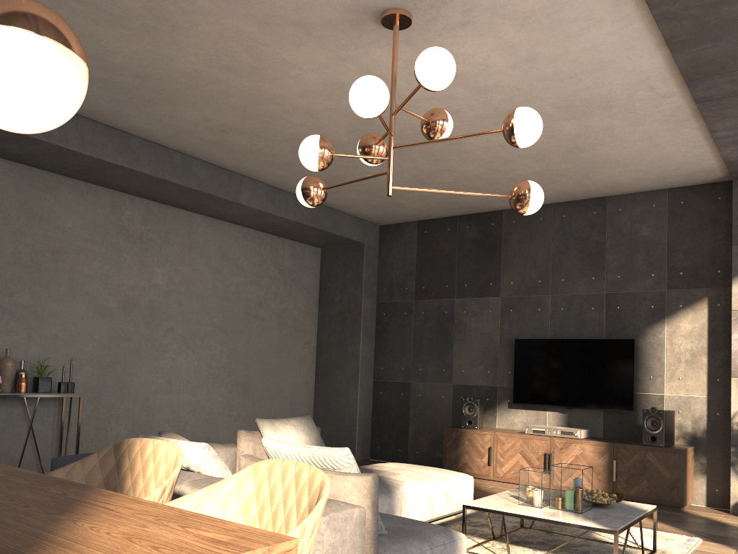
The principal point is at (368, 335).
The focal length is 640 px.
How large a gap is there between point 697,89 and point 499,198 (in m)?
2.91

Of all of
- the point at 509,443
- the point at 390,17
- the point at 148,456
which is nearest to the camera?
the point at 148,456

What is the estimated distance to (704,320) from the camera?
6025 millimetres

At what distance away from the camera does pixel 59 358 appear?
5.69m

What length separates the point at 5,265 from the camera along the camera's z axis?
532cm

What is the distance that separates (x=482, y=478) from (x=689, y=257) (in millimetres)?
2995

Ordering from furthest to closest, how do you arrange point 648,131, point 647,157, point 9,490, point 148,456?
point 647,157
point 648,131
point 148,456
point 9,490

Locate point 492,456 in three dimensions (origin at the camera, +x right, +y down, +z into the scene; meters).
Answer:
(1.29, 1.27, 6.64)

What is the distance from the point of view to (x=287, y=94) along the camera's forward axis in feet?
14.9

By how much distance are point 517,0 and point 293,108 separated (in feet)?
6.53

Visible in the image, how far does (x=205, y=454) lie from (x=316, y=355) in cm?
546

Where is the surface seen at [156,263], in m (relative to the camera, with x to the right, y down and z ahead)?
(-2.17, -0.73, 6.50)

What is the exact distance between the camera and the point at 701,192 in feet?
20.1

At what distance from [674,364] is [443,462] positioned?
2.54 metres

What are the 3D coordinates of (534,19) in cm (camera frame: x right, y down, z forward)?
(90, -172, 347)

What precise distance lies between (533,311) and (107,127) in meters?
4.60

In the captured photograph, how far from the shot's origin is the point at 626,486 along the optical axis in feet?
19.1

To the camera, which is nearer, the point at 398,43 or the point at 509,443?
the point at 398,43

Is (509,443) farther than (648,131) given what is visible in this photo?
Yes

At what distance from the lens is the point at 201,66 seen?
417 cm

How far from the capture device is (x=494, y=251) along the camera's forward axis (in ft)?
24.2

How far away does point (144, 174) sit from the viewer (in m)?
5.57

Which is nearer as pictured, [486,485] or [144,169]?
[144,169]
